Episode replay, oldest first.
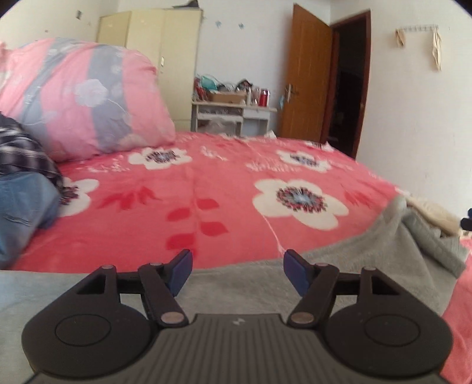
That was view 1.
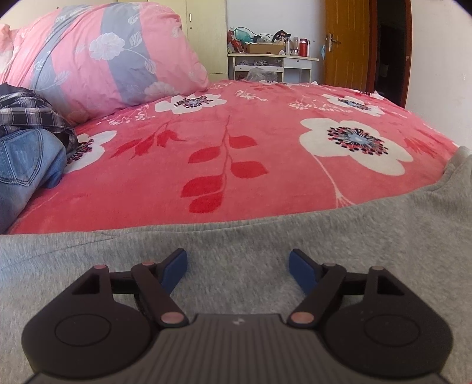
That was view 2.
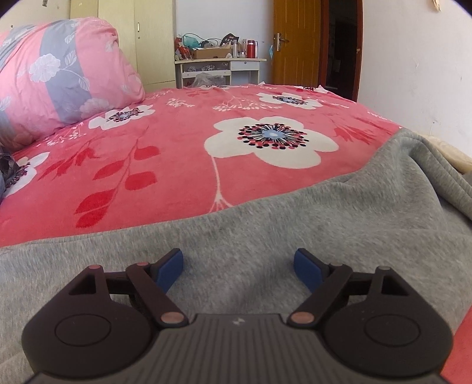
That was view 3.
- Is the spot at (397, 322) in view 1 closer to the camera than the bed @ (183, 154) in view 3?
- yep
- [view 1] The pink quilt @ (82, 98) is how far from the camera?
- 0.54 meters
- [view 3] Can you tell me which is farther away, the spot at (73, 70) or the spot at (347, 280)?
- the spot at (73, 70)
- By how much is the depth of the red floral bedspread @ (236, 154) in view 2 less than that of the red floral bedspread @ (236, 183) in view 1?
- 0.25 meters
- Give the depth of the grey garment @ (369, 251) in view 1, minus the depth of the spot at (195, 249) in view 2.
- 0.15 meters
